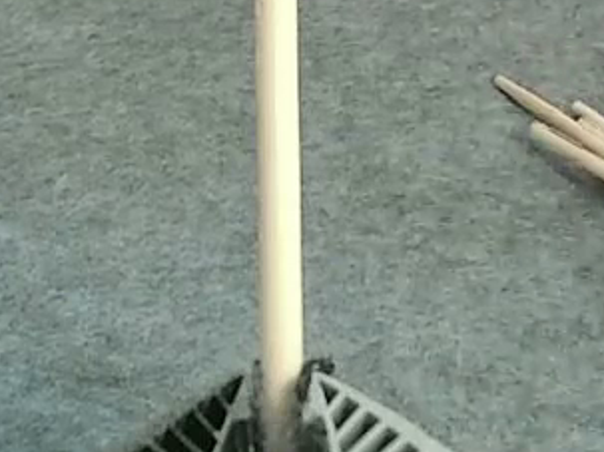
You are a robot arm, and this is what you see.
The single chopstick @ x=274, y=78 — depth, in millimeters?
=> About 132 millimeters.
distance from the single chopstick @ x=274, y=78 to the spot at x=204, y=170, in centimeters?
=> Somewhere around 21.1 centimeters.
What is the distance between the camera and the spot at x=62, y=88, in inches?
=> About 15.0 inches.
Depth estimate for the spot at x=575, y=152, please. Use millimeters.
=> Looks like 340 millimeters.
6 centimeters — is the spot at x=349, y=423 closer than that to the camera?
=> no
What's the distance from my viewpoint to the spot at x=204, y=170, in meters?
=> Roughly 0.341 meters.
